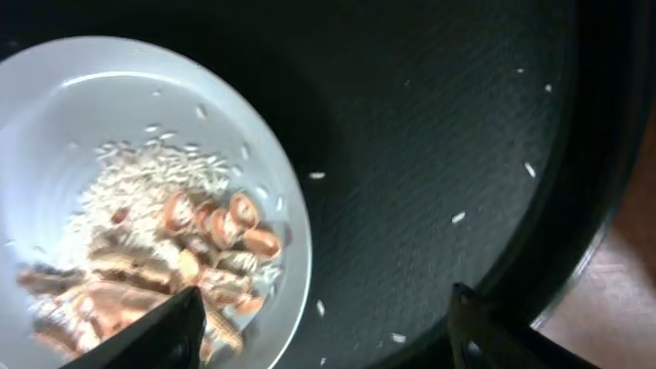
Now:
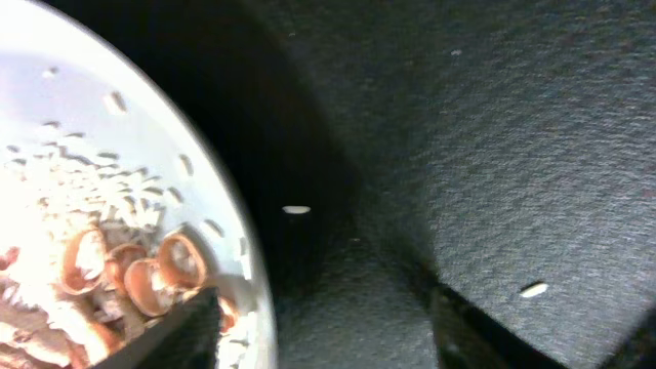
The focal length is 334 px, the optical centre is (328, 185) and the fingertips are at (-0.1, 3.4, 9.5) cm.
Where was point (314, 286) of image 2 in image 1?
[327, 225]
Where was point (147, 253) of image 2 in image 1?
[219, 207]
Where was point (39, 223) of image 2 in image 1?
[144, 191]
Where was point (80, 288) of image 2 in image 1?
[177, 230]
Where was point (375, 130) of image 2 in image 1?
[362, 125]
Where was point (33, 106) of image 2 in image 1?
[143, 114]
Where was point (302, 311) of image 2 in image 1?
[320, 242]
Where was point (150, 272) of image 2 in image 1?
[224, 219]
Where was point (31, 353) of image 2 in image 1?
[142, 275]
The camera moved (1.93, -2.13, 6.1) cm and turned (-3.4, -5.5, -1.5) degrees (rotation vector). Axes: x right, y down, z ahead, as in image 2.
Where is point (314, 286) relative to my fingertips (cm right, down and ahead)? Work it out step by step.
Same point in image 1: (327, 225)
Lens distortion: small
With the camera's turn undone = (327, 225) rotated by (3.4, 5.5, 1.5) degrees = (358, 206)
Disparity in y = 206 − 286 = -80 px
Pixels from centre = 206 − 185 = 21 px
Depth = (focal length × move down − pixels from centre × move ahead) ÷ disparity = (334 × (-2.13) − 21 × 6.1) ÷ (-80) = (-711.42 − 128.1) ÷ (-80) = -839.52 ÷ (-80) = 10.5 cm
Right of the camera = (x − centre x) × depth ÷ focal length = (314 − 328) × 10.5 ÷ 334 = -0.4 cm
Down from the camera = (y − centre y) × depth ÷ focal length = (286 − 185) × 10.5 ÷ 334 = 3.2 cm
Offset = (right, down, depth) − fingertips = (-0.4, 3.2, 10.5) − (-0.1, 3.4, 9.5) = (-0.3, -0.2, 1.0) cm
Between the fingers? maybe
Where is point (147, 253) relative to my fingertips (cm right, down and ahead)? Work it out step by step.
Same point in image 1: (219, 207)
Lens distortion: small
With the camera's turn undone = (219, 207) rotated by (3.4, 5.5, 1.5) degrees = (253, 184)
Disparity in x = 253 − 147 = 106 px
Pixels from centre = 253 − 328 = -75 px
Depth = (focal length × move right − pixels from centre × move ahead) ÷ disparity = (334 × 1.93 − (-75) × 6.1) ÷ 106 = (644.62 − (-457.5)) ÷ 106 = 1102.12 ÷ 106 = 10.4 cm
Right of the camera = (x − centre x) × depth ÷ focal length = (147 − 328) × 10.4 ÷ 334 = -5.6 cm
Down from the camera = (y − centre y) × depth ÷ focal length = (253 − 185) × 10.4 ÷ 334 = 2.1 cm
Offset = (right, down, depth) − fingertips = (-5.6, 2.1, 10.4) − (-0.1, 3.4, 9.5) = (-5.5, -1.3, 0.9) cm
Between the fingers? no
